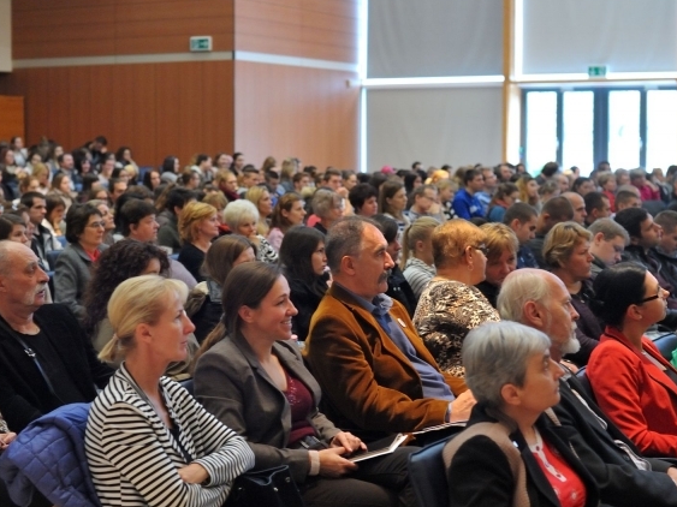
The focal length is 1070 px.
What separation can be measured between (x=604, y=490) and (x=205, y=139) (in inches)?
650

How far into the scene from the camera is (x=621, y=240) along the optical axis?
6.70 metres

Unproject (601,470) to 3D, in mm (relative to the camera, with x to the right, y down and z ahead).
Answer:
(813, 670, 3326)

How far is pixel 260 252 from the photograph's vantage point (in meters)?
7.12

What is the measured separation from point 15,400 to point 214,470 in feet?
3.36

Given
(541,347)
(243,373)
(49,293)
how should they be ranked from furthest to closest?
(49,293)
(243,373)
(541,347)

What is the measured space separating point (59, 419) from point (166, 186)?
7.02 meters

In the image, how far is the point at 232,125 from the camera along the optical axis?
18.9 metres

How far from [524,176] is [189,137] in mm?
8173

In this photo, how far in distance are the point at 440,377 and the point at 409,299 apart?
1.55 m

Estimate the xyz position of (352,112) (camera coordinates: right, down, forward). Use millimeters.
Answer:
(298, -2927, 22049)

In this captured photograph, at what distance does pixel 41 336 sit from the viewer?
4060 mm

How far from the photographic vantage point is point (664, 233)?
800 cm

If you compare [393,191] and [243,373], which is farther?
[393,191]

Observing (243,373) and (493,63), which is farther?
(493,63)

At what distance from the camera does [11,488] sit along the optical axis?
293cm

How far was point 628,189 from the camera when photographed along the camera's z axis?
10.1 m

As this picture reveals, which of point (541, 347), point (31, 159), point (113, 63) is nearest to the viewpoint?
point (541, 347)

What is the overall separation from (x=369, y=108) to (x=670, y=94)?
596 cm

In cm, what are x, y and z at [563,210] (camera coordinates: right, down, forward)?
(164, -31, 781)

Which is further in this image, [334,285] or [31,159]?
[31,159]

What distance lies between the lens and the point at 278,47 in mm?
19701

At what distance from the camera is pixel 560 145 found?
21166 millimetres
